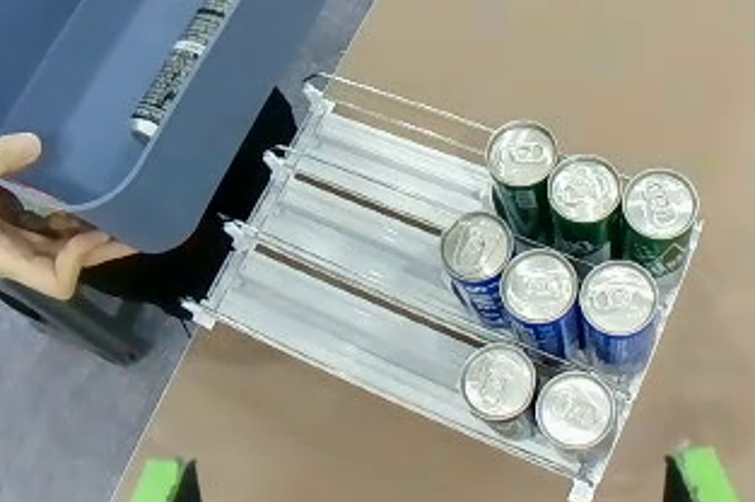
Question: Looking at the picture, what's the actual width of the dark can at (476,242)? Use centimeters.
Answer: It measures about 3.9 centimeters.

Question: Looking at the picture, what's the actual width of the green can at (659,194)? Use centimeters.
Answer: It measures about 5.2 centimeters.

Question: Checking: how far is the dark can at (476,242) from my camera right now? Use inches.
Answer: Maybe 23.3 inches.

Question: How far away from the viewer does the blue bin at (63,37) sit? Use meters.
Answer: Looks like 0.601 meters.

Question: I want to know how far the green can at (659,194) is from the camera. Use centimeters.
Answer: 57.9 centimeters, roughly.

